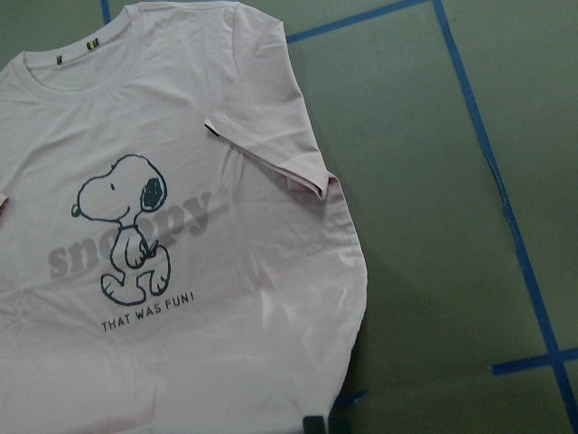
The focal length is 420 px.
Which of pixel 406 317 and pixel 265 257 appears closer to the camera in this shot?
pixel 406 317

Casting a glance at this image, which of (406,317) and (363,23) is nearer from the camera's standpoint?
(406,317)

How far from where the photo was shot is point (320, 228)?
44.6 cm

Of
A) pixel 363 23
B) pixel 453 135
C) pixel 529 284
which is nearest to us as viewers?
pixel 529 284

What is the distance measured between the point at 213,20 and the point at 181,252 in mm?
289

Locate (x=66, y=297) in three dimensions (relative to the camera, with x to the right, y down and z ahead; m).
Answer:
(-0.256, 0.093, 0.478)

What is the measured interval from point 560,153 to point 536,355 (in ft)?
0.659

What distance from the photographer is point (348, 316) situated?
1.350 ft

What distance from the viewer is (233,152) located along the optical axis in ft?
1.574

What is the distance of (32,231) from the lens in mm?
503

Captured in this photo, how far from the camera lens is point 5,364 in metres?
0.475

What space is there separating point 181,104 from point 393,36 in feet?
0.847

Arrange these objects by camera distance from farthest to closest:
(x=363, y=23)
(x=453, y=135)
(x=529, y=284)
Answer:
(x=363, y=23) → (x=453, y=135) → (x=529, y=284)

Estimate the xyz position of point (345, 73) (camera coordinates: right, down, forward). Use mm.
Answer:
(63, -162, 476)

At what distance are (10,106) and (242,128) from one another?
320 mm

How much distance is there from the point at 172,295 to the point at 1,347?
8.47 inches

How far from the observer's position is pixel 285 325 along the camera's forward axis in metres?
0.432

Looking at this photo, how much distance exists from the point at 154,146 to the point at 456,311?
1.244ft

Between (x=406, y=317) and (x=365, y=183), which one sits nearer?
(x=406, y=317)

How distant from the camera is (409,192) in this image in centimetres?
43.9

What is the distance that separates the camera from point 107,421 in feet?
1.408

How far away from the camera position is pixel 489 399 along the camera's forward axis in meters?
0.390

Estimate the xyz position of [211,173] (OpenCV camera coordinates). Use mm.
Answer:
(-90, -49, 478)
